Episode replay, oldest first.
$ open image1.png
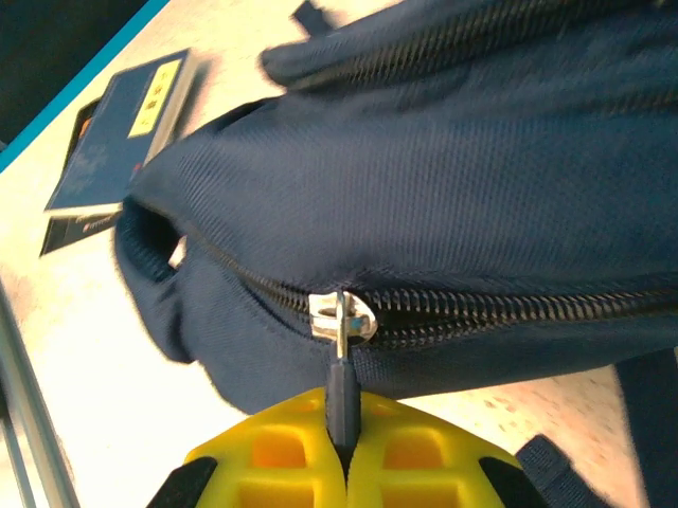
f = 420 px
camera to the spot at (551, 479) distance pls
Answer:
As far as I can tell, the spot at (551, 479) is 19 cm from the camera.
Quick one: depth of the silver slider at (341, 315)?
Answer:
The z-distance from the camera to the silver slider at (341, 315) is 8 cm.
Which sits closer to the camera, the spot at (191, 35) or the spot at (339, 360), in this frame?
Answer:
Depth-wise, of the spot at (191, 35) and the spot at (339, 360), the nearer is the spot at (339, 360).
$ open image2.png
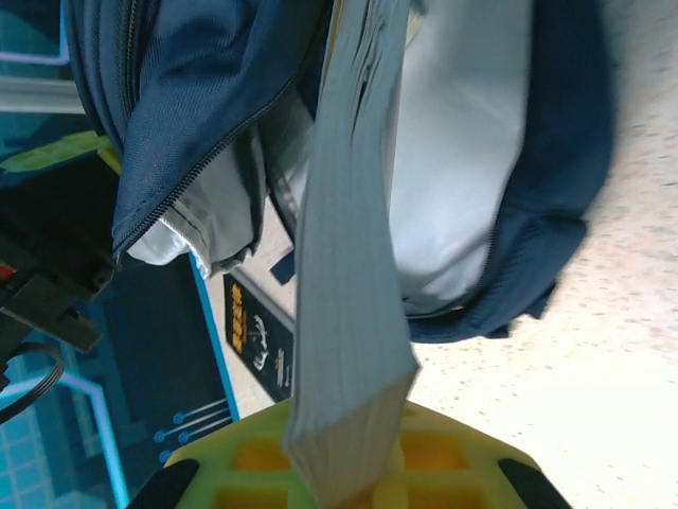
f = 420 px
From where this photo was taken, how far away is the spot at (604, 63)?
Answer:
Relative to the camera, the spot at (604, 63) sits at a depth of 20 cm.
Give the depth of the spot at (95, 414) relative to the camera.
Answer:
Seen from the camera, the spot at (95, 414) lies at a depth of 71 cm.
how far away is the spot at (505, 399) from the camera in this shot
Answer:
In camera coordinates, the spot at (505, 399) has a depth of 30 cm.
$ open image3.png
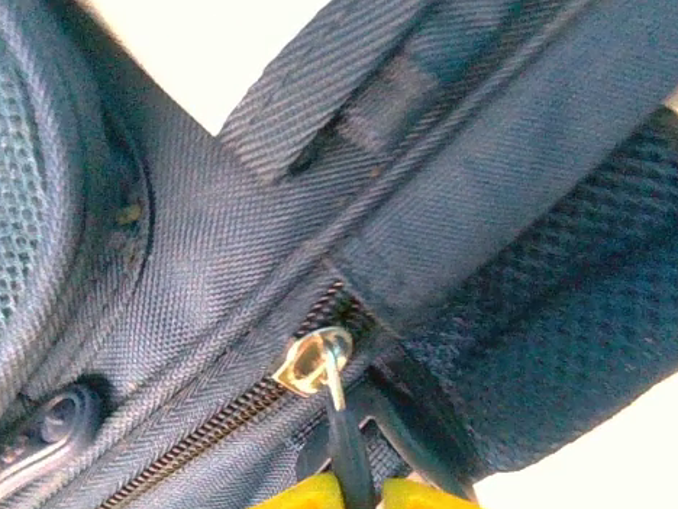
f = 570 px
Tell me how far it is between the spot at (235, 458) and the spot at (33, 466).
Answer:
The spot at (235, 458) and the spot at (33, 466) sit about 4 cm from each other.
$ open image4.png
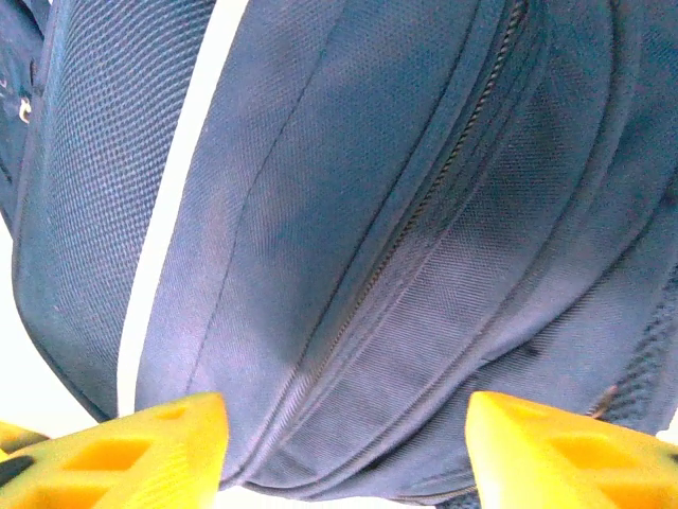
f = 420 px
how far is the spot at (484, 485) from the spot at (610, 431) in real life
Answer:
The Euclidean distance from the spot at (610, 431) to the spot at (484, 485) measures 3 cm.
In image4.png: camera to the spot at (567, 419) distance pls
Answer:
The estimated depth of the spot at (567, 419) from the camera is 8 cm.
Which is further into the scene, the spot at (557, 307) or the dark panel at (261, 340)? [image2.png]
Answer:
Of the spot at (557, 307) and the dark panel at (261, 340), the camera is farther from the dark panel at (261, 340).
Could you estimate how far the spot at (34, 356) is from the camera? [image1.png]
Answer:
The camera is separated from the spot at (34, 356) by 36 cm.
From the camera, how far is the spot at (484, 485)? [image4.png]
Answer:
The spot at (484, 485) sits 8 cm from the camera.
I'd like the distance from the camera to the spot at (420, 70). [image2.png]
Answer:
The estimated depth of the spot at (420, 70) from the camera is 24 cm.
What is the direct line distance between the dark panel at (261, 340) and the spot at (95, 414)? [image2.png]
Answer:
The distance of the dark panel at (261, 340) from the spot at (95, 414) is about 37 cm.
